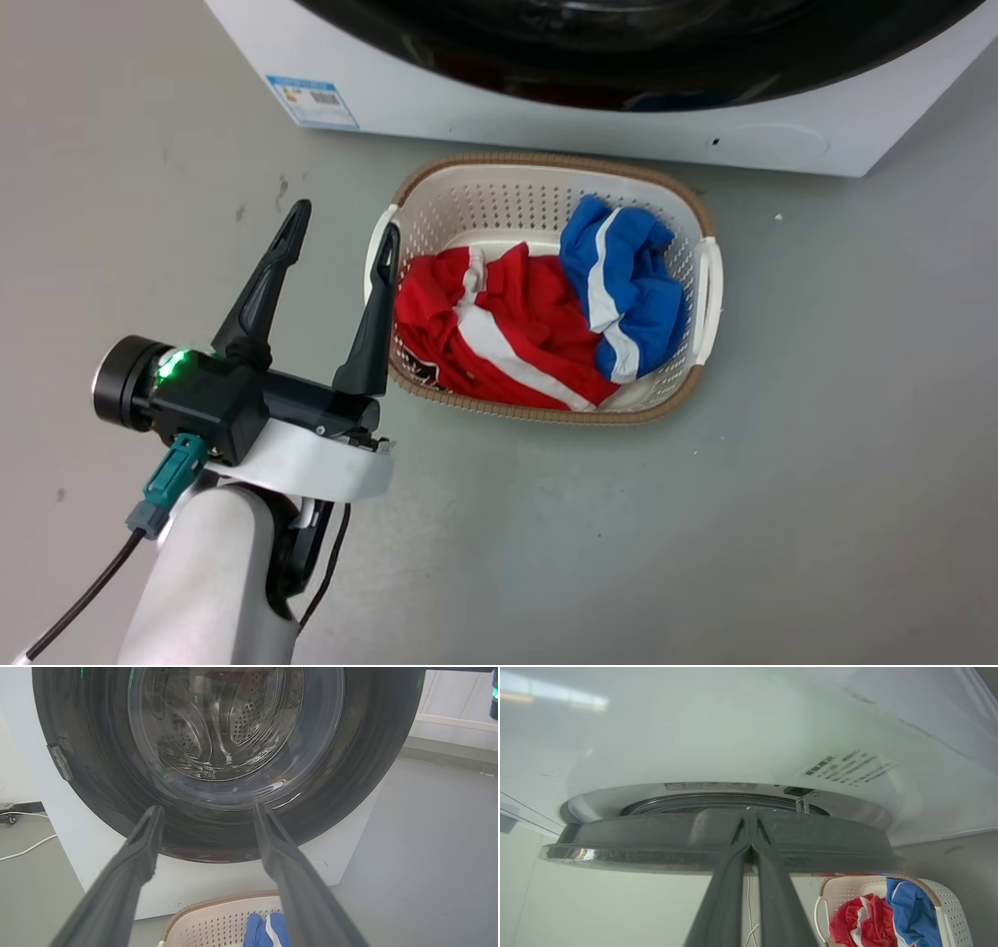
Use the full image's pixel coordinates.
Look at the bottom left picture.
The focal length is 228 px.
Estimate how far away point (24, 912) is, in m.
0.579
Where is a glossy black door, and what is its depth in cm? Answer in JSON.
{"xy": [76, 727], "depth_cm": 27.0}
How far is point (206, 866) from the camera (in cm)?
46.6
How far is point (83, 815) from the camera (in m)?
0.359
